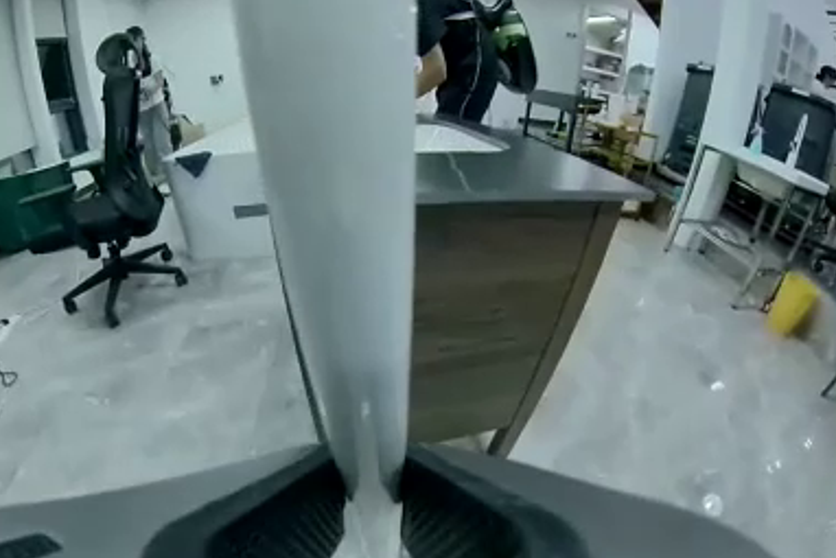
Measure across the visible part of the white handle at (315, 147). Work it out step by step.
Actual span ≈ 3.1 cm
Edges: (256, 151), (412, 143)
Apparent span = √((412 - 256)² + (151 - 143)²) = 156 px
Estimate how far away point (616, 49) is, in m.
3.55
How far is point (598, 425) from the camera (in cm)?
86.4
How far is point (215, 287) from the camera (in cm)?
148.2
